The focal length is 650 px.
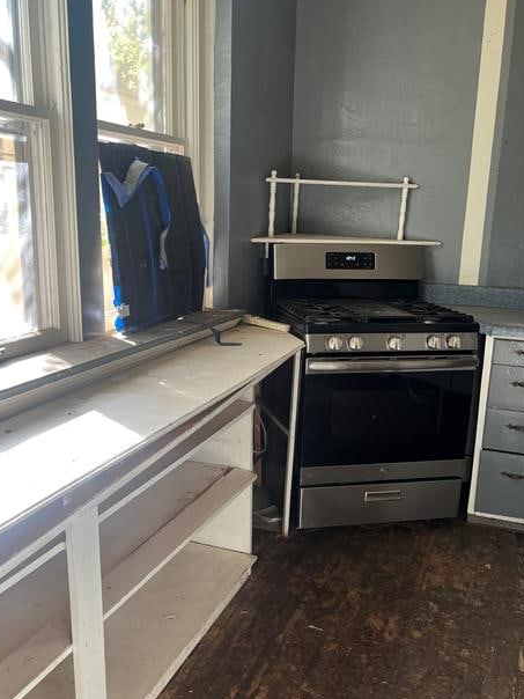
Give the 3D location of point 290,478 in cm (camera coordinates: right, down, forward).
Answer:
(12, 53, 264)

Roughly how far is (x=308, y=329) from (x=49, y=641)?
1547 mm

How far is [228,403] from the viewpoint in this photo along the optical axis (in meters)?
2.00

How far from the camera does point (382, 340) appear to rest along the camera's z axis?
2.61 metres

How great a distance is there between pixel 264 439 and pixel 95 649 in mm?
1643

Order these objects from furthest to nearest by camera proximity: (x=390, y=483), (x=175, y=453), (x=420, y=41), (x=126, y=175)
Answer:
(x=420, y=41) → (x=390, y=483) → (x=126, y=175) → (x=175, y=453)

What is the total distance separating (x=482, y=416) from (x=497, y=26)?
1.81 metres

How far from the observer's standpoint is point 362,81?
3335 millimetres

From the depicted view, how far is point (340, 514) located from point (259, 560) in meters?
0.42

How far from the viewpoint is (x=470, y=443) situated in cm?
309

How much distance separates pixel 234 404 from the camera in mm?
2316

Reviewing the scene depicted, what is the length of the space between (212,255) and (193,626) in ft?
5.10

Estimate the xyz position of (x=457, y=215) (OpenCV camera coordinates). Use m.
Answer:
(0.97, -0.66, 3.30)

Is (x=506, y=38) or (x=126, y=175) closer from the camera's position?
(x=126, y=175)

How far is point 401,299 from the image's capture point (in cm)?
328

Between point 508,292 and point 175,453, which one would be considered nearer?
point 175,453

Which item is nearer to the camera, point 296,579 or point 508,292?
point 296,579

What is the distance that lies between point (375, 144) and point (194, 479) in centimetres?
204

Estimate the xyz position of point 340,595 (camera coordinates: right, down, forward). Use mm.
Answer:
(279, 873, 2286)

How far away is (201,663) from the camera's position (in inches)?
74.8

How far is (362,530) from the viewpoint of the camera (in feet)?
9.13

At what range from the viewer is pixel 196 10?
2.62 metres

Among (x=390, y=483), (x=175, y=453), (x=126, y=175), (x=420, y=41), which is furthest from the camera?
(x=420, y=41)
